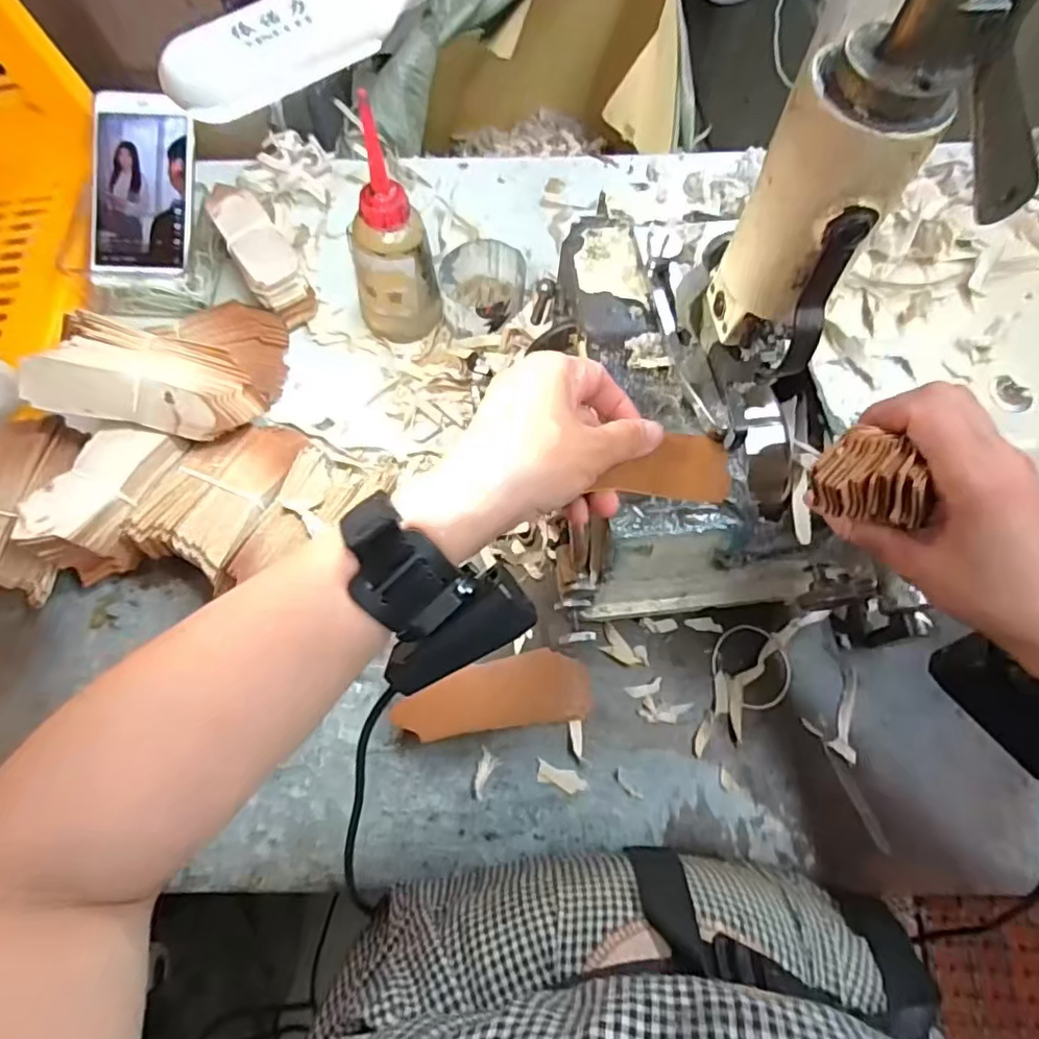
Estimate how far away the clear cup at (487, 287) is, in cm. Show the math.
Edge pixels: (481, 238), (481, 335)
Physical size: about 7.9 cm
Size in the image = 335 - 238 = 97 px
Focal length: about 620 px
Depth = focal length * physical size / size in the image = 620 * 7.9 / 97 = 50.5 cm
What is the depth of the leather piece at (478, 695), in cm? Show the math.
Edge pixels: (389, 711), (590, 681)
Physical size: about 13.2 cm
Size in the image = sqrt((590 - 389)^2 + (711 - 681)^2) = 203 px
Depth = focal length * physical size / size in the image = 620 * 13.2 / 203 = 40.3 cm
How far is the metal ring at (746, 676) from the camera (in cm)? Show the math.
Edge pixels: (754, 625), (754, 711)
Physical size: about 6.0 cm
Size in the image = 711 - 625 = 86 px
Depth = focal length * physical size / size in the image = 620 * 6.0 / 86 = 43.3 cm
